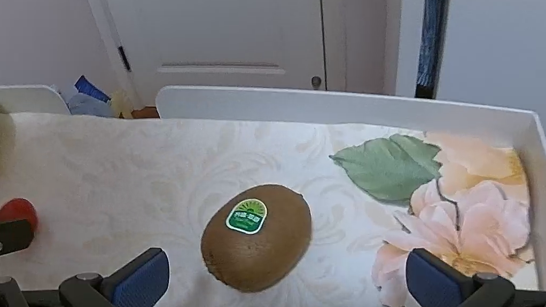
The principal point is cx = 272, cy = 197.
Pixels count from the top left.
- x, y, z in centimetres of the green sticker relative to the camera (x right, y down, z forward)?
= (-1.9, 2.9, 19.4)
